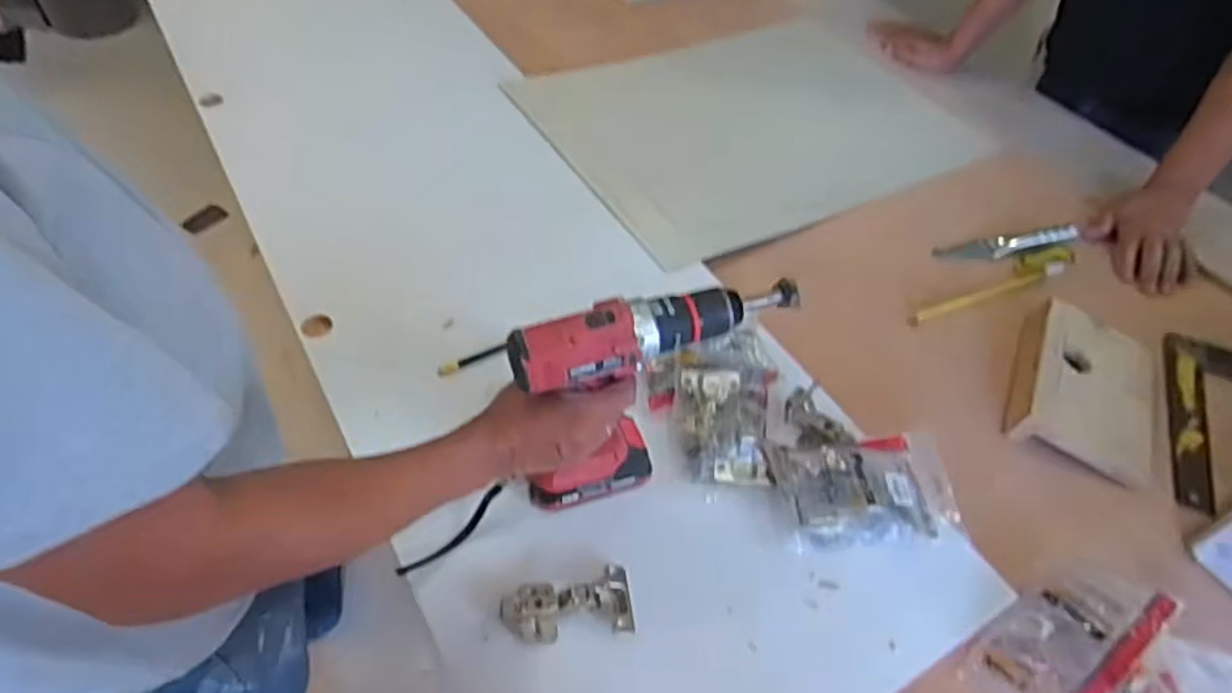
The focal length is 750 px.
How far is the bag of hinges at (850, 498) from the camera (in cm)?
72.3
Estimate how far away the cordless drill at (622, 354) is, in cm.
66.5
